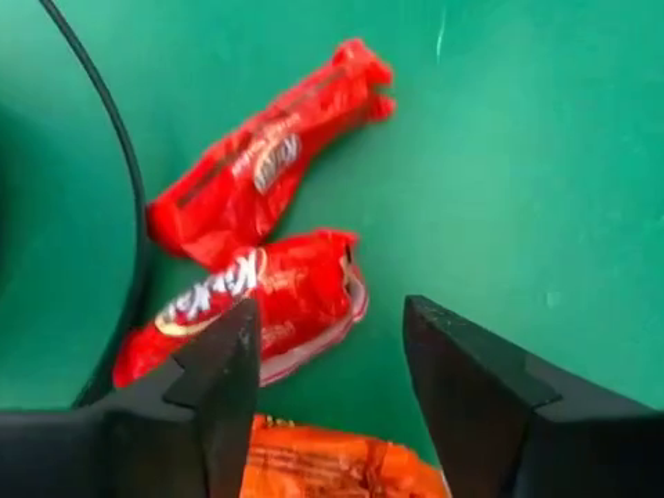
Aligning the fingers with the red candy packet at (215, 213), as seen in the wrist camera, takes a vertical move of 1.9 cm up.
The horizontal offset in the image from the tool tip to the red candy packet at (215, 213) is 3.1 cm to the left.
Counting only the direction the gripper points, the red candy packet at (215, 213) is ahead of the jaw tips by 3.0 cm.
